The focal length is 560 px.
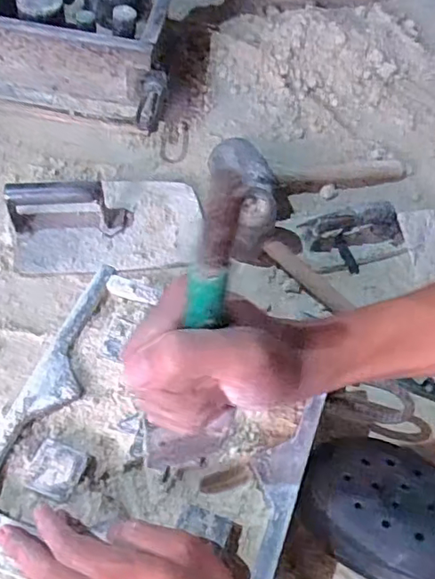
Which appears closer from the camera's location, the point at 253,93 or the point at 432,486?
the point at 432,486

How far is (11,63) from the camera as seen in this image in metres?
0.763

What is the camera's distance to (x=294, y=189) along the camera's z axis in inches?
30.45

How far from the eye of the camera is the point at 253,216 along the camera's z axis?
618mm

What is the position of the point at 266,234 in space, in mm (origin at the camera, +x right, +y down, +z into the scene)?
(56, -63, 636)

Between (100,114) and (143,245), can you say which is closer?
(143,245)

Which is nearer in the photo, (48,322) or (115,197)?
(48,322)

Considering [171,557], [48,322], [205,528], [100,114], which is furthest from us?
[100,114]

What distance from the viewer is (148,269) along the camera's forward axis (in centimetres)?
67.3

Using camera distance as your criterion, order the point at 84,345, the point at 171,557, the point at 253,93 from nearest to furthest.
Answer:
the point at 171,557 < the point at 84,345 < the point at 253,93

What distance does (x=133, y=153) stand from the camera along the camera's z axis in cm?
77.3

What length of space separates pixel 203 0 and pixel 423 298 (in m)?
0.859

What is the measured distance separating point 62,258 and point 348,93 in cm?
53.5

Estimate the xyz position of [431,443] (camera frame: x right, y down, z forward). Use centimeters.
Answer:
(22.6, 16.2, 58.4)

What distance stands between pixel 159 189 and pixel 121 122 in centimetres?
13.6

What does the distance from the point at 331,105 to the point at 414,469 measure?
1.954ft

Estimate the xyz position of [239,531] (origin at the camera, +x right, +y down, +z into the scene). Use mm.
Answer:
(16, 179, 411)

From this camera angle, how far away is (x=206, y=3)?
0.986 metres

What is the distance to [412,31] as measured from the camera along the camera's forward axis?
999 millimetres

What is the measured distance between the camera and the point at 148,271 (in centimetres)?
67.1

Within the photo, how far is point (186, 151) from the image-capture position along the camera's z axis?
79.5cm

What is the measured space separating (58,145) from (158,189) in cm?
15.8

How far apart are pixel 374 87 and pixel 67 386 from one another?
2.371 ft
